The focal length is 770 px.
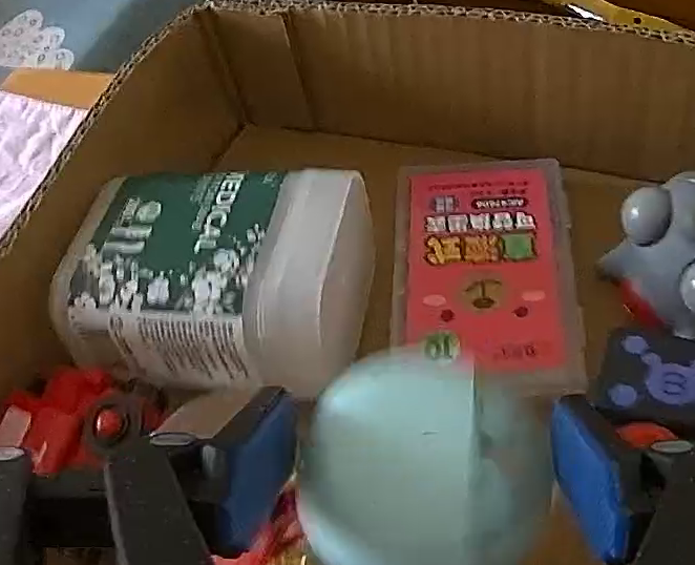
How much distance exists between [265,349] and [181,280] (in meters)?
0.031

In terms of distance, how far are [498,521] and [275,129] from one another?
21.5cm

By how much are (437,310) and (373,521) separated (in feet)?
0.378

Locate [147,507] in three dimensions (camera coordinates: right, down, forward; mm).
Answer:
(-22, 24, 81)

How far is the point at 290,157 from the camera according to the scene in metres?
0.296

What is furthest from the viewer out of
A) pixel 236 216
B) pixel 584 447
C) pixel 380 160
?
pixel 380 160

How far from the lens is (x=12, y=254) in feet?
0.703

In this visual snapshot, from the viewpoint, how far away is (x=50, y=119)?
364 mm

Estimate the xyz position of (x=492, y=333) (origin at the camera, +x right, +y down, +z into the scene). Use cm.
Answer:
(4.1, 1.5, 22.2)

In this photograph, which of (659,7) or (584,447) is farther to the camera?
(659,7)

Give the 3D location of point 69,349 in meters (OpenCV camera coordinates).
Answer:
(-0.080, 0.020, 0.216)

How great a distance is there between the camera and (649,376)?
18.2 centimetres

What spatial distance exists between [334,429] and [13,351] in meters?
0.134

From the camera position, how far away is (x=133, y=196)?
23.3cm

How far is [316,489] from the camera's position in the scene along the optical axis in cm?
12.6

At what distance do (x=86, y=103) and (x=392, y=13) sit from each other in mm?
187

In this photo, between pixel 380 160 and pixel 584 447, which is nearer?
pixel 584 447

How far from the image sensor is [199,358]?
0.200m

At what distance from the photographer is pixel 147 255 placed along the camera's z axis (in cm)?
21.4

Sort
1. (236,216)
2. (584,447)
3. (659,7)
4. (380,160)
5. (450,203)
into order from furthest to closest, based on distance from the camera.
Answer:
1. (659,7)
2. (380,160)
3. (450,203)
4. (236,216)
5. (584,447)

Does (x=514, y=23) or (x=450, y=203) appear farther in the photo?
(x=450, y=203)

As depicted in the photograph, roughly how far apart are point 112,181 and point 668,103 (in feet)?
0.586

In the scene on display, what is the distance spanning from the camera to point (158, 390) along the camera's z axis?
0.693ft
